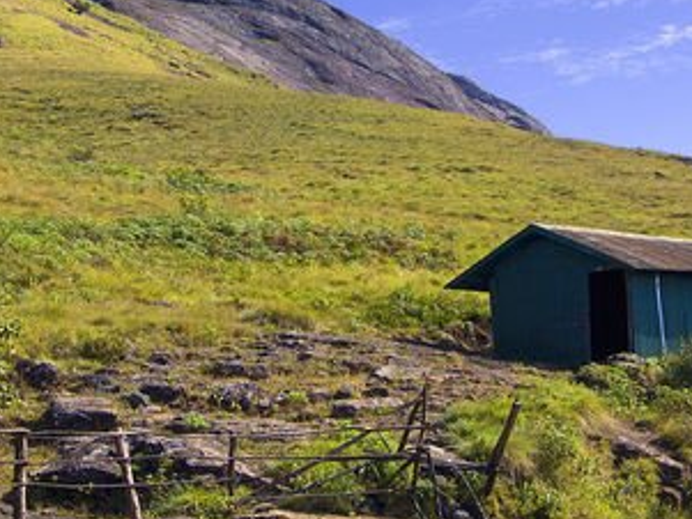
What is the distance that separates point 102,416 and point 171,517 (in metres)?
3.24

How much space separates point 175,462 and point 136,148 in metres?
43.8

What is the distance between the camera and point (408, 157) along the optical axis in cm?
6425

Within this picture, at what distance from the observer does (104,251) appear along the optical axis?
32731 millimetres

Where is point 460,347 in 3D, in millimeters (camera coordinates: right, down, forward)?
(2569, 1982, 27362)

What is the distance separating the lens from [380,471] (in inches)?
643

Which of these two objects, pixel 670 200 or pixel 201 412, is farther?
pixel 670 200

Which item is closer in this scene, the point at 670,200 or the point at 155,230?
the point at 155,230

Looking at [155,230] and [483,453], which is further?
[155,230]

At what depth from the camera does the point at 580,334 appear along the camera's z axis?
83.2 ft

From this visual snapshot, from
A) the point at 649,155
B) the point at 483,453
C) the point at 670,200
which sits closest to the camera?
the point at 483,453

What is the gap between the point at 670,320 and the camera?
25636 millimetres

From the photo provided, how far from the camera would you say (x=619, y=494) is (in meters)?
17.3

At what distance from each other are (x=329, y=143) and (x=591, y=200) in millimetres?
15962

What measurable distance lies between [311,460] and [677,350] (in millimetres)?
11872

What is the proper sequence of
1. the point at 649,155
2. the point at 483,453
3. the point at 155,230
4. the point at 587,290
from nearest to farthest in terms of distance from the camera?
the point at 483,453
the point at 587,290
the point at 155,230
the point at 649,155

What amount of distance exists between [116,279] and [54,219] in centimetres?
793

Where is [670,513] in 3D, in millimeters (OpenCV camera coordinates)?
(4591, 3602, 17417)

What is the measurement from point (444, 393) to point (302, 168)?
3734 centimetres

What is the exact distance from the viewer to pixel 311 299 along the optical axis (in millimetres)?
29687

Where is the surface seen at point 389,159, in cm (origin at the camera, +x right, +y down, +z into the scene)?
(224, -514, 6271)

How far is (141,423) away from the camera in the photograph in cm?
1802

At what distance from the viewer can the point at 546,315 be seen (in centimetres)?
2625
